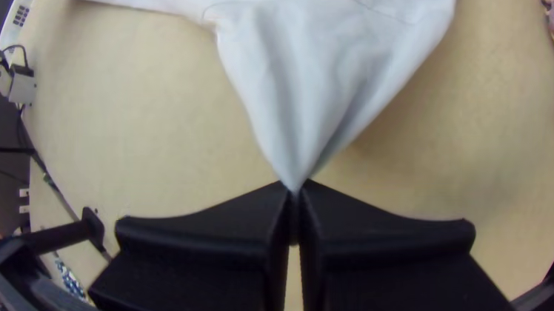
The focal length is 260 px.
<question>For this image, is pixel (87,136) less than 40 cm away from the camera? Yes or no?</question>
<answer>yes</answer>
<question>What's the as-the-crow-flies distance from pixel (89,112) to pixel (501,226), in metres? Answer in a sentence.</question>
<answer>As the crow flies, pixel (89,112) to pixel (501,226) is 0.489 m.</answer>
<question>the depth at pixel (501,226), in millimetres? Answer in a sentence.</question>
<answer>The camera sees pixel (501,226) at a depth of 169 mm.</answer>
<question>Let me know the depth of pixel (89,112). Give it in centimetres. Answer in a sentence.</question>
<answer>Looking through the camera, pixel (89,112) is about 26.5 cm away.</answer>
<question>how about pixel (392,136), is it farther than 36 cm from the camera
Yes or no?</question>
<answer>no</answer>
